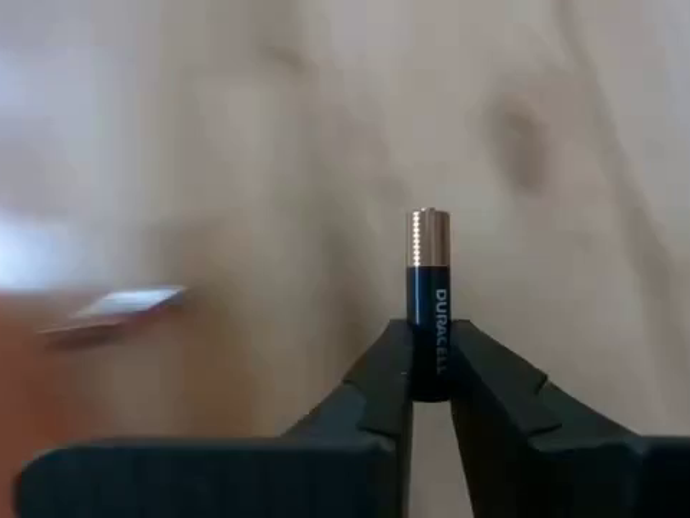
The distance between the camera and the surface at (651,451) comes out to 3.5 cm.
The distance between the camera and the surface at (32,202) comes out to 19.5 cm.
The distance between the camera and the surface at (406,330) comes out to 9.7 cm.
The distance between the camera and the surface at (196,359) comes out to 17.3 cm.
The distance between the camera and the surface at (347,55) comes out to 17.1 cm.
